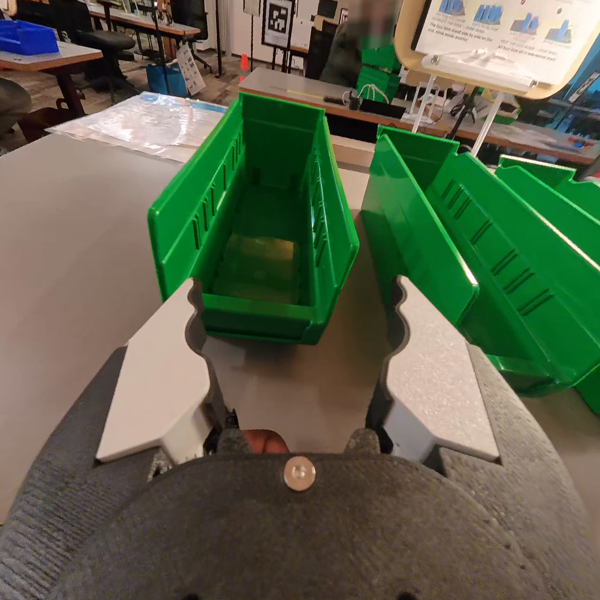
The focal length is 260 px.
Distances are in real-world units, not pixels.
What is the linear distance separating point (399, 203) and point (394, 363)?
0.194 metres

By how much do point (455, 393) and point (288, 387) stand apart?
0.130m

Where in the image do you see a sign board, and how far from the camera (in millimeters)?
(505, 34), 446 millimeters

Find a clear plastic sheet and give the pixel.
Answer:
(142,120)

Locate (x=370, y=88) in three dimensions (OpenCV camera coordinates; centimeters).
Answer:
(41.0, -122.7, 149.1)

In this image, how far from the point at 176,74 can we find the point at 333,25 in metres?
1.957

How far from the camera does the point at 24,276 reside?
0.206 metres

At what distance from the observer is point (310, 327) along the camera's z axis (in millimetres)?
160

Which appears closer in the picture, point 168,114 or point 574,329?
point 574,329

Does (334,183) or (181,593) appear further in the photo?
(334,183)

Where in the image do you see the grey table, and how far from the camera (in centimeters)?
[59, 259], 22.3 centimeters

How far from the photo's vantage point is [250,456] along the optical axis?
0.173 ft

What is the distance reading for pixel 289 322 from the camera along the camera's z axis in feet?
0.526

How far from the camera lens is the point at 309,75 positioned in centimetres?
235.3

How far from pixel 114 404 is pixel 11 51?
247.7 cm

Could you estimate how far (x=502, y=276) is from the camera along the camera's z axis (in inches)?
8.74

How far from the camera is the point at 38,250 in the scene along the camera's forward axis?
22.6 centimetres

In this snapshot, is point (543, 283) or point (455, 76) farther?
point (455, 76)

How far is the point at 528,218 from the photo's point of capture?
0.210m

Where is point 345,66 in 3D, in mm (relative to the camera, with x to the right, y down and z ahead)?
(362, -1841, 2029)
